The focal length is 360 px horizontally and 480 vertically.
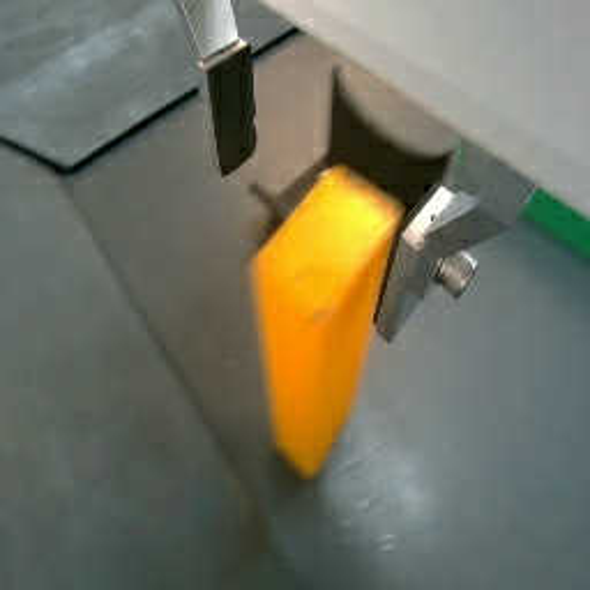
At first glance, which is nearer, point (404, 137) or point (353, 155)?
point (353, 155)

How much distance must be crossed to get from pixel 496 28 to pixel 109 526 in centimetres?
19.8

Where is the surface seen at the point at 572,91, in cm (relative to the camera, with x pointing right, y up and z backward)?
(4.5, 2.4, -5.6)

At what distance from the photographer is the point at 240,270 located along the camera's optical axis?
0.314m

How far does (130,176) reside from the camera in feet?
1.217

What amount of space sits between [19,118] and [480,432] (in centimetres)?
45.9

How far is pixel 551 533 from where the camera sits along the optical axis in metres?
0.220

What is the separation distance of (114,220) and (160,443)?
20.0 cm

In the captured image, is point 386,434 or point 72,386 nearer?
point 72,386

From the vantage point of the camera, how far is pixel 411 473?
238mm

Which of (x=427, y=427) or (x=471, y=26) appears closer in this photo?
(x=471, y=26)

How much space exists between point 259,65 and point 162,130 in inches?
5.52

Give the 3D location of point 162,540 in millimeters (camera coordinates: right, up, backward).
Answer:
(-63, -92, -177)

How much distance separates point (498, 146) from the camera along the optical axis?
0.066 m

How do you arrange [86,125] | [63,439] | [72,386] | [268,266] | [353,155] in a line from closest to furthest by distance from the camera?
1. [268,266]
2. [63,439]
3. [72,386]
4. [353,155]
5. [86,125]

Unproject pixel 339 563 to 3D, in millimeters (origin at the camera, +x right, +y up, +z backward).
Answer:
(31, -123, -217)

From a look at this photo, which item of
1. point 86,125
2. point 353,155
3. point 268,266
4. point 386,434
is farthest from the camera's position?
point 86,125

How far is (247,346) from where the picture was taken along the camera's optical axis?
0.928 ft

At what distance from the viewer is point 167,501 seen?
193 mm

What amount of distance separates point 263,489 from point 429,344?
5.86 inches

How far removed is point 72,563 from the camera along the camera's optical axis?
15.0cm

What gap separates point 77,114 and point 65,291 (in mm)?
191

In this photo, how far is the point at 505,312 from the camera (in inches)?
11.33
